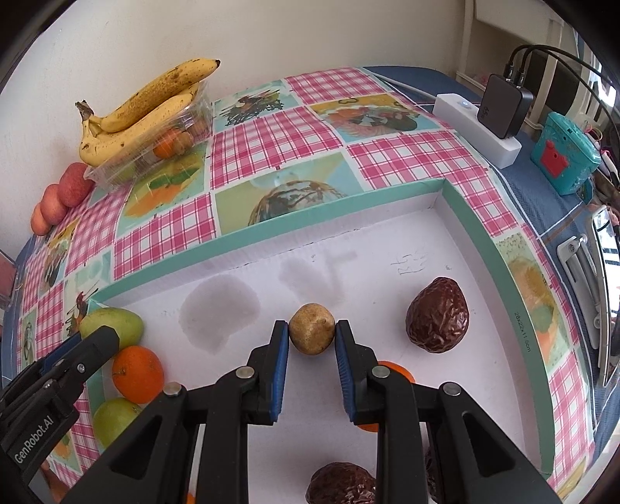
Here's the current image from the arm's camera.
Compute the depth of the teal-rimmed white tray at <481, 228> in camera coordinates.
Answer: Approximately 11.8cm
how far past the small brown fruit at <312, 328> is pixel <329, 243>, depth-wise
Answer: Approximately 4.3cm
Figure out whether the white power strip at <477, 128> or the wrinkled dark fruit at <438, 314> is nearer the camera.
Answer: The wrinkled dark fruit
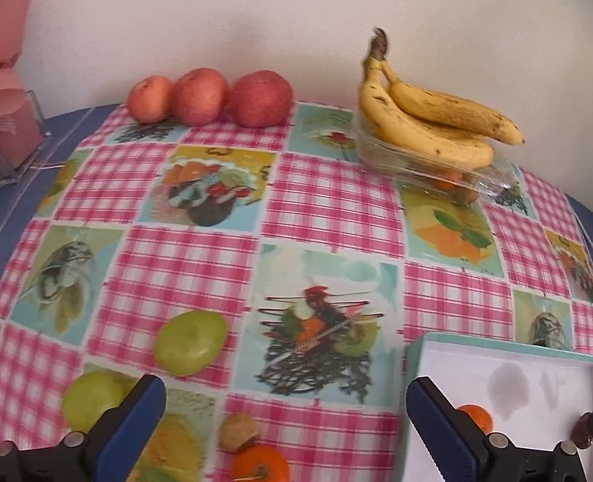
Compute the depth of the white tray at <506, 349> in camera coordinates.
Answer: Approximately 18.0cm
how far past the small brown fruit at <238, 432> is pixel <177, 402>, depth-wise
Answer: Approximately 2.3cm
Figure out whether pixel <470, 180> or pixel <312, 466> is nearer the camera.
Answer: Pixel <312, 466>
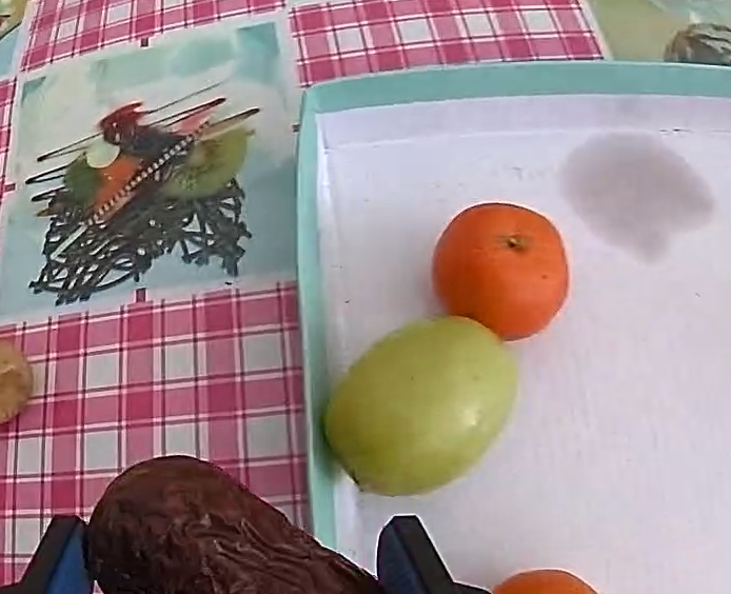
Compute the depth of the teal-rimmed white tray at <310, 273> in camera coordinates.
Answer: Approximately 17.3cm
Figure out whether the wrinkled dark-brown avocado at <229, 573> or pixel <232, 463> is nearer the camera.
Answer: The wrinkled dark-brown avocado at <229, 573>
